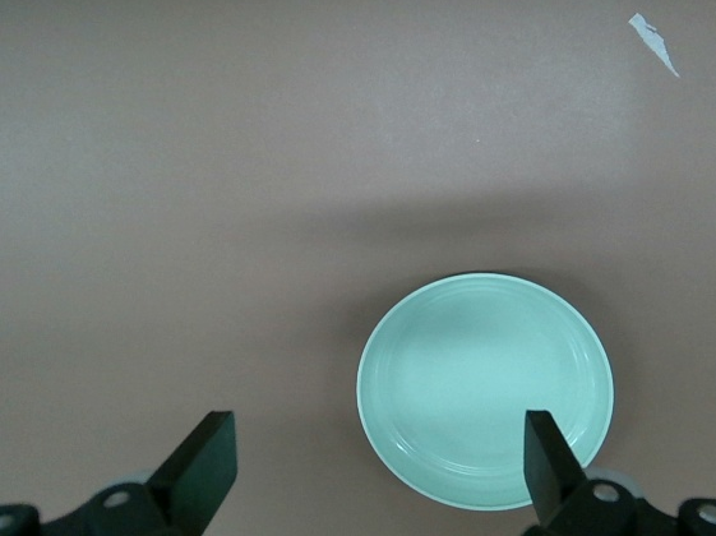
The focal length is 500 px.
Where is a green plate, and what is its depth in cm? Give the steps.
Position in the image: (475, 350)
Opposite edges: (380, 458), (585, 321)
Apparent span = √((585 - 380)² + (458 - 321)²) = 247 px
Physical span ≈ 19.7 cm
Distance = focal length · physical span / apparent span = 500 · 19.7 / 247 = 39.9 cm
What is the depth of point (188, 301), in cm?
42.3
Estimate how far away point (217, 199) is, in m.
0.406
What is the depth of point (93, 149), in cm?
41.0
